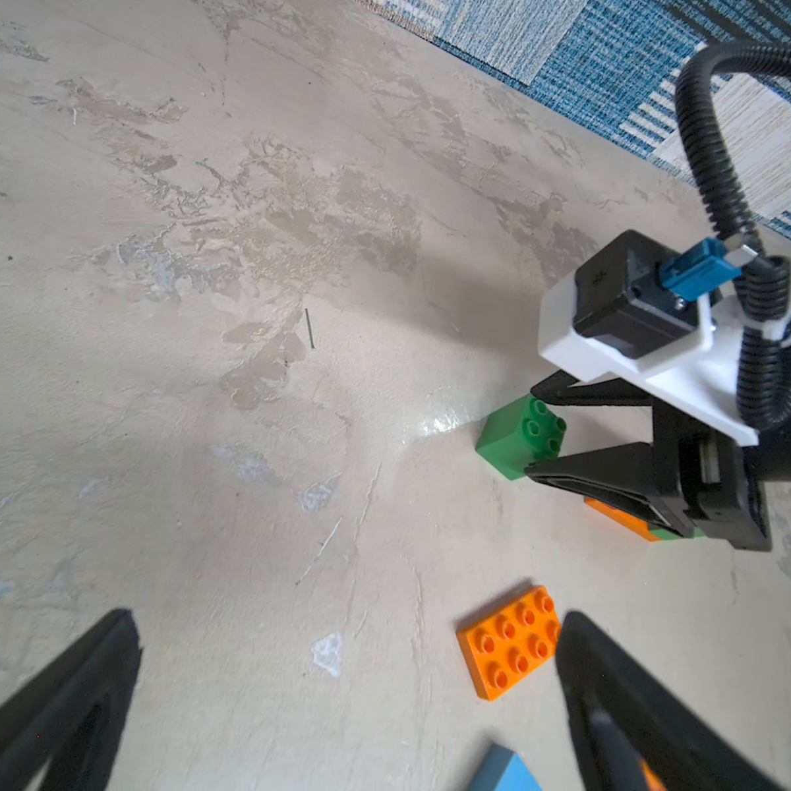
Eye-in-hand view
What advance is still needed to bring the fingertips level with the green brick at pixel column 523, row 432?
158mm
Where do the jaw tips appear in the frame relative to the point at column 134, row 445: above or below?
below
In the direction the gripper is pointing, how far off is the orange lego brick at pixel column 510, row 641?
91mm
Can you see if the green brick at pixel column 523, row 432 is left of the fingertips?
no
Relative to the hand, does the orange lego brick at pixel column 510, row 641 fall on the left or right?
right
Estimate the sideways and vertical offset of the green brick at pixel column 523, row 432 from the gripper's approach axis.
right 102mm; down 54mm
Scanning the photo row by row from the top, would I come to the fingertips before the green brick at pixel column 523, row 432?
no
